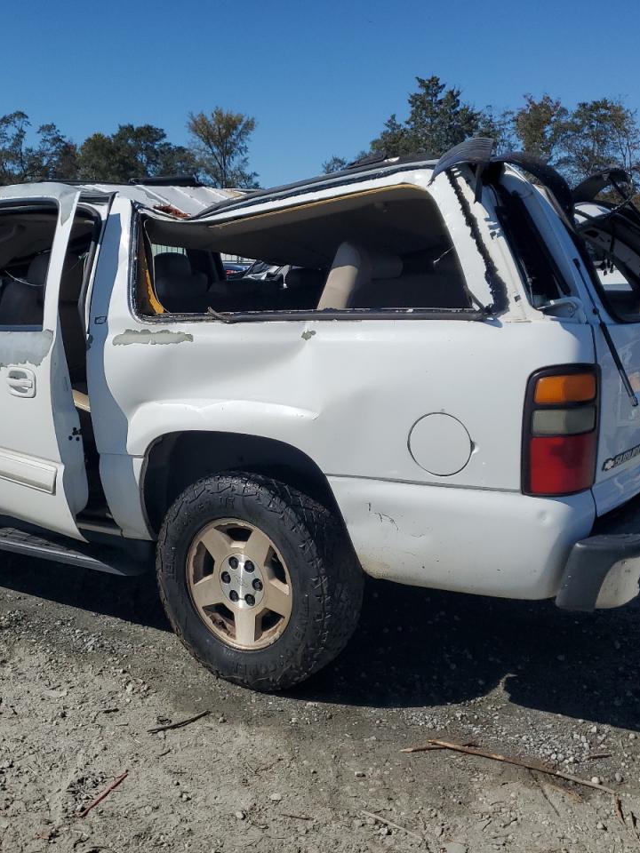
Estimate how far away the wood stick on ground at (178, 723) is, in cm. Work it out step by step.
Edge pixels: (147, 732), (209, 713)
Physical span ≈ 23.9 cm
Span in the image = √((209 − 147)² + (732 − 713)²) = 65 px
Focal length ≈ 890 px
Distance = focal length × physical span ÷ span in the image = 890 × 23.9 ÷ 65 = 327.2 cm
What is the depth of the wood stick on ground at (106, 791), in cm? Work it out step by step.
Edge pixels: (79, 816), (129, 770)
Physical span ≈ 21.7 cm
Span in the image = √((129 − 79)² + (816 − 770)²) = 68 px
Distance = focal length × physical span ÷ span in the image = 890 × 21.7 ÷ 68 = 284.0 cm
